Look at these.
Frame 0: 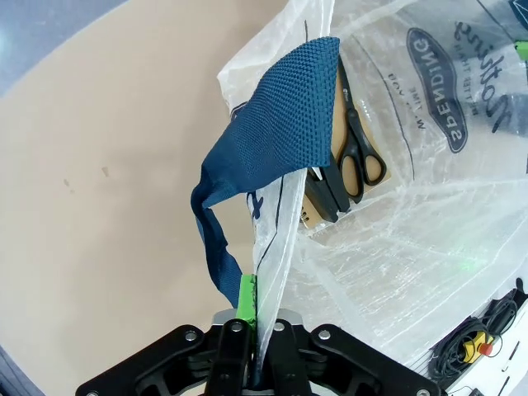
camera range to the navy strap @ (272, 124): 4.0 inches.
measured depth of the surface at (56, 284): 13.5 inches.
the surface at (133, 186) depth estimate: 13.7 inches.
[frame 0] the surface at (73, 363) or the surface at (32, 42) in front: The surface at (32, 42).
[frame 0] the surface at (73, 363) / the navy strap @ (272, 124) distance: 19.5 inches.
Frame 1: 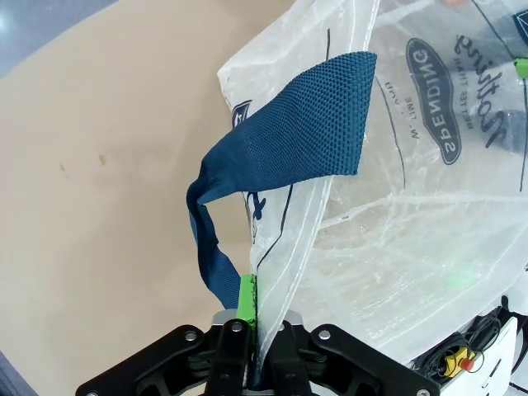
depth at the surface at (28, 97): 11.5 inches.
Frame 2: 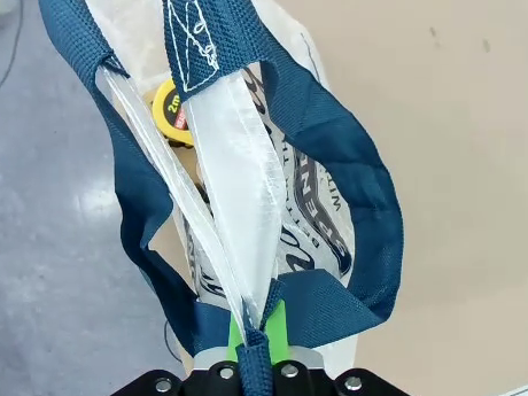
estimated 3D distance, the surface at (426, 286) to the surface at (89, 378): 57.2 inches.
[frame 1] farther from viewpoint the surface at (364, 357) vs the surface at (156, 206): The surface at (156, 206).
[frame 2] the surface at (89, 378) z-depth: 55.7 inches.
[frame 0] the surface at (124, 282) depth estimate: 14.3 inches.
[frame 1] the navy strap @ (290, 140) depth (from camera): 3.9 inches.
